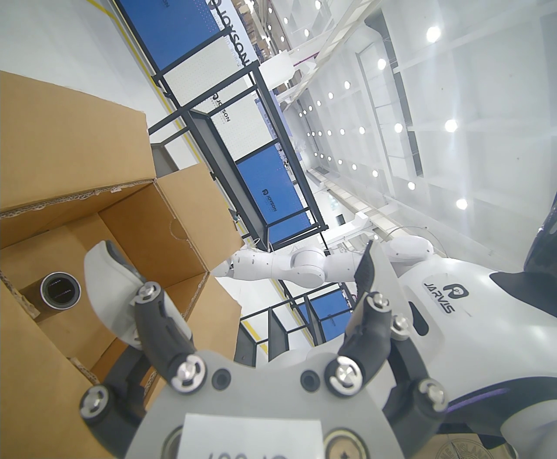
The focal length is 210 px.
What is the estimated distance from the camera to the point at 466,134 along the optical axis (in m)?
3.785

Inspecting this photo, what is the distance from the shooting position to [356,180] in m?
6.959

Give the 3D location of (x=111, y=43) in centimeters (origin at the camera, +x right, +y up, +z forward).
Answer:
(-155.5, 190.7, 189.4)

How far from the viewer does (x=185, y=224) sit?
44.9 centimetres

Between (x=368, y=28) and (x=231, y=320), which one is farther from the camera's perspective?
(x=368, y=28)

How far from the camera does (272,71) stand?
14.760 ft

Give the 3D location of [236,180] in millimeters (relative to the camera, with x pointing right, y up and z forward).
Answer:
(-169, 303, 1199)

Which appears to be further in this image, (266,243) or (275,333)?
(275,333)

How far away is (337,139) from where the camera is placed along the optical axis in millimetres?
6879

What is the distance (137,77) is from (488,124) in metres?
5.493

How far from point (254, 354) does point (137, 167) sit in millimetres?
575

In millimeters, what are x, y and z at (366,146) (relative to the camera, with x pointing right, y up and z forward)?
(2961, 2567, 6046)

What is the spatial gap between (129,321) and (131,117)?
1.217 feet

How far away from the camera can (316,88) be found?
21.380 feet

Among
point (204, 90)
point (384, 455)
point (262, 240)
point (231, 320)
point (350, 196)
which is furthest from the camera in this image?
point (350, 196)

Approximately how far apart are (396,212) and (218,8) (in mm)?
6065

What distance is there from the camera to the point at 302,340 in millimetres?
3724

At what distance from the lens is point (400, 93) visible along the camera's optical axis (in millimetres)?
4516

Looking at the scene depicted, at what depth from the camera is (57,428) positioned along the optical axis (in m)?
0.130

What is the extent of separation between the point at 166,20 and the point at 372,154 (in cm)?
570.3

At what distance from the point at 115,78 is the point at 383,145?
19.606 feet

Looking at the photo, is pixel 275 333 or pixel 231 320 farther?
pixel 275 333

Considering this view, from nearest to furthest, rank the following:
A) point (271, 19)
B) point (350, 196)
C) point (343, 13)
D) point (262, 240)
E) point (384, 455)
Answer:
1. point (384, 455)
2. point (262, 240)
3. point (343, 13)
4. point (271, 19)
5. point (350, 196)
